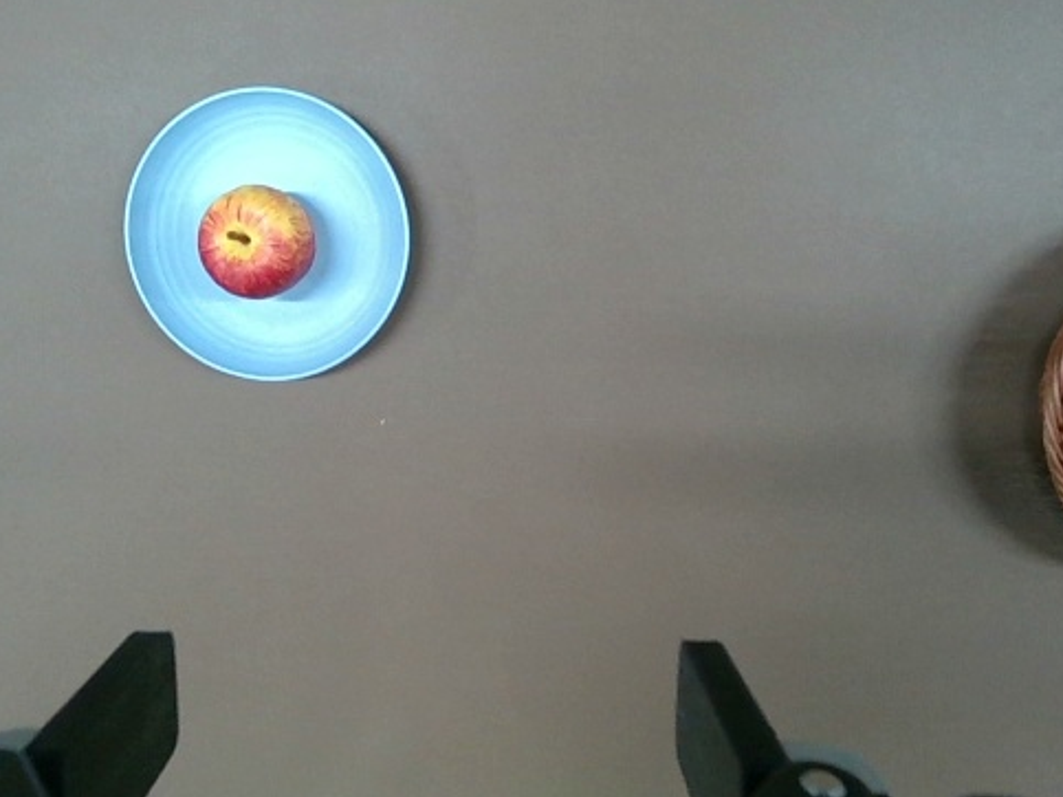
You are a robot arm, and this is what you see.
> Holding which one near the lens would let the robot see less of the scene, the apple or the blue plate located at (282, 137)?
the blue plate
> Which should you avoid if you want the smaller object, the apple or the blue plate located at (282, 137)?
the blue plate
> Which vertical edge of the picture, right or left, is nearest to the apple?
left
